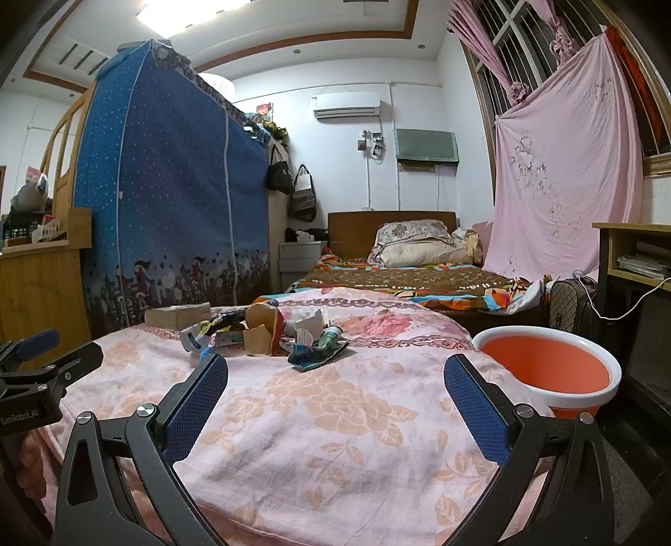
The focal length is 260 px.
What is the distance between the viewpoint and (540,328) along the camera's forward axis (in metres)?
0.38

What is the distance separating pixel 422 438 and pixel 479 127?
254.1 cm

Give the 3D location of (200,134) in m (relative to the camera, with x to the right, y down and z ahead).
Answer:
(-0.693, -0.764, 1.064)

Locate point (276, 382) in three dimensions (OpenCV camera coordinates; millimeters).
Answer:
(-50, 90, 212)

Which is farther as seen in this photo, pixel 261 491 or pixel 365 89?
pixel 365 89

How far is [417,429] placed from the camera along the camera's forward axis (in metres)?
0.15

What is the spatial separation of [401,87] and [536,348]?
3299 millimetres

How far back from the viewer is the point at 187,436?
0.07 m

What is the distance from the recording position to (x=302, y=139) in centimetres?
272.6

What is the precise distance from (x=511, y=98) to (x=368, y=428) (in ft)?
6.89

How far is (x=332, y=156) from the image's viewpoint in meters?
2.72

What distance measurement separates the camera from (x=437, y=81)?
2373 mm

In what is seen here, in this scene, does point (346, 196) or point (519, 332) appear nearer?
point (519, 332)

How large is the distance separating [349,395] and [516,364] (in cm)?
39.6

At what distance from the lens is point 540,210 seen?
1.13 metres

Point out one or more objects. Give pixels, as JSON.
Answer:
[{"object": "orange basin", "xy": [550, 370]}]

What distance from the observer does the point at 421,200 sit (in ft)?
8.77
